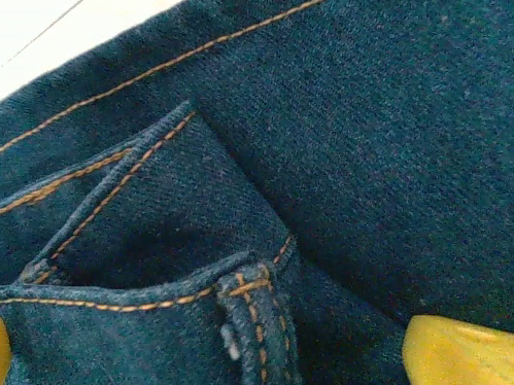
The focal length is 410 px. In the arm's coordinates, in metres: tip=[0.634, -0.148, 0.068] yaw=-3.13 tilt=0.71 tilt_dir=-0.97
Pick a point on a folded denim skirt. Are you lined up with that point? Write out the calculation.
Folded denim skirt: pixel (339, 107)
Going straight down, the gripper lands at: (207, 336)
Gap right in the image ≈ 0.029 m
Gap up in the image ≈ 0.057 m
Image right, in the arm's axes = (cos(yaw), sin(yaw)) = (cos(-3.13), sin(-3.13)) = (-1.000, -0.012)
Image up, in the arm's axes = (-sin(yaw), cos(yaw)) = (0.012, -1.000)
Move = gap right × image right + gap up × image up = 0.029 × (-1.000, -0.012) + 0.057 × (0.012, -1.000) = (-0.028, -0.057) m
New position = tip + move = (0.634, -0.148) + (-0.028, -0.057) = (0.606, -0.205) m
Distance to move = √((-0.028)² + (-0.057)²) = 0.064 m
Lined up (within 0.02 m)? 0.064 ≥ 0.02, so no
